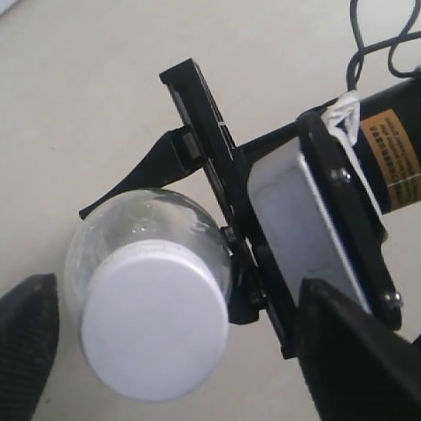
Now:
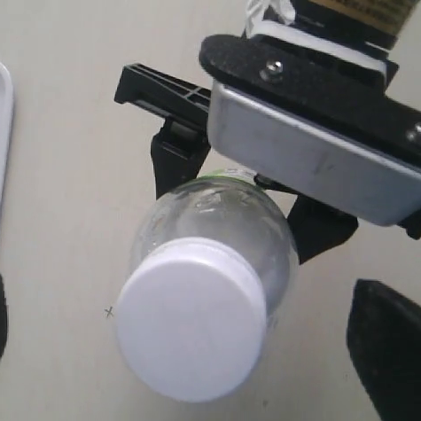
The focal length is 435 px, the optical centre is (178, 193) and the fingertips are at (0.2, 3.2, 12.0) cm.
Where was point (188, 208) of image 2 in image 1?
[181, 222]
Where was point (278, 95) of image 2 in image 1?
[336, 198]
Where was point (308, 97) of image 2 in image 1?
[350, 215]
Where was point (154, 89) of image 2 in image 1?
[200, 96]
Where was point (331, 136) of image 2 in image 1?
[343, 255]
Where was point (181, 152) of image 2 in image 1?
[180, 161]
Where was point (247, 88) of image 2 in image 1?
[318, 174]
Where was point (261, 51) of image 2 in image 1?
[341, 156]
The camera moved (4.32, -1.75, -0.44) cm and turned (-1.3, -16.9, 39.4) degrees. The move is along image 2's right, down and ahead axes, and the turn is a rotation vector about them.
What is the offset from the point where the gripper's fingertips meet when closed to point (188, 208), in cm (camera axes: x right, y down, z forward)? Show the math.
In image 1: (181, 222)
Lens distortion: small
Without the rotation = (181, 222) rotated by (1.3, 16.9, -39.4) degrees = (319, 161)
Disparity in x = 319 − 188 = 131 px
Pixels from centre = 319 − 178 = 141 px
Depth = (focal length × move right − pixels from centre × move ahead) / disparity = (435 × 4.32 − 141 × (-0.44)) / 131 = (1879.2 − (-62.04)) / 131 = 1941.24 / 131 = 14.8 cm
Right of the camera = (x − centre x) × depth / focal length = (188 − 178) × 14.8 / 435 = 0.3 cm
Down from the camera = (y − centre y) × depth / focal length = (208 − 193) × 14.8 / 435 = 0.5 cm
Offset = (right, down, depth) − fingertips = (0.3, 0.5, 14.8) − (0.2, 3.2, 12.0) = (0.1, -2.7, 2.8) cm
Between the fingers? no
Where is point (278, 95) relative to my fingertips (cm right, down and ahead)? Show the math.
In image 1: (336, 198)
Lens distortion: small
Without the rotation = (336, 198) rotated by (1.3, 16.9, -39.4) degrees = (449, 23)
Disparity in x = 449 − 278 = 171 px
Pixels from centre = 449 − 178 = 271 px
Depth = (focal length × move right − pixels from centre × move ahead) / disparity = (435 × 4.32 − 271 × (-0.44)) / 171 = (1879.2 − (-119.24)) / 171 = 1998.44 / 171 = 11.7 cm
Right of the camera = (x − centre x) × depth / focal length = (278 − 178) × 11.7 / 435 = 2.7 cm
Down from the camera = (y − centre y) × depth / focal length = (95 − 193) × 11.7 / 435 = -2.6 cm
Offset = (right, down, depth) − fingertips = (2.7, -2.6, 11.7) − (0.2, 3.2, 12.0) = (2.5, -5.8, -0.3) cm
Between the fingers? no
